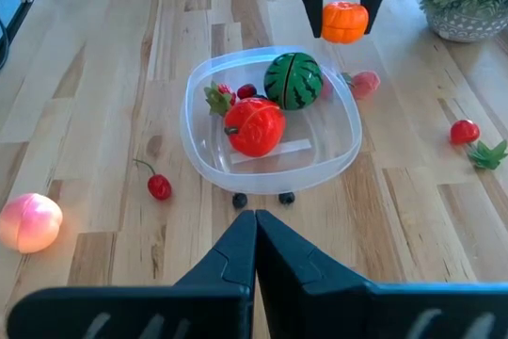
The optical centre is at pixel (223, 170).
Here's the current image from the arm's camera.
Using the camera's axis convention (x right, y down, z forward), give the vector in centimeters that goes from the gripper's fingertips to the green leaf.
(25.4, -3.8, 20.1)
